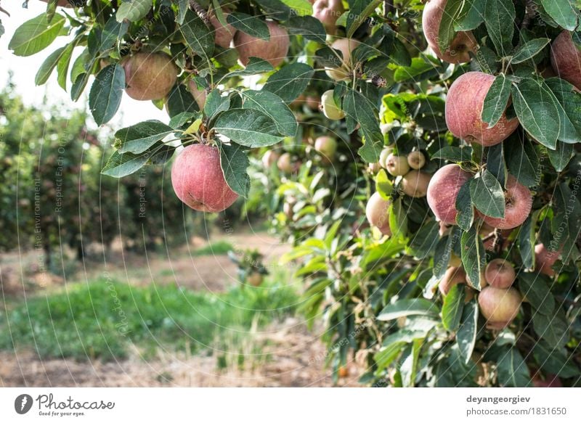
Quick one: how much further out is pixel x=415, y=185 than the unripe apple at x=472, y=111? The distance from the camera to pixel x=415, y=185 exceeds that to the unripe apple at x=472, y=111 by 24.7 cm.
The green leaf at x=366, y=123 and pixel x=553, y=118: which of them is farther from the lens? For the green leaf at x=366, y=123 versus pixel x=553, y=118, the deeper object is the green leaf at x=366, y=123.
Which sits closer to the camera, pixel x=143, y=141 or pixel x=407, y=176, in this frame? In this photo, of pixel x=143, y=141 and pixel x=407, y=176, the one closer to the camera is pixel x=143, y=141.
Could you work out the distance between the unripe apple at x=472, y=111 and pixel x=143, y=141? Going straight from the unripe apple at x=472, y=111 to pixel x=143, y=141 covers 33.8 cm.
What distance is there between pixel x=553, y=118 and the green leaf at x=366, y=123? Straight-line distance, pixel x=553, y=118 to the green leaf at x=366, y=123: 21.8 cm.
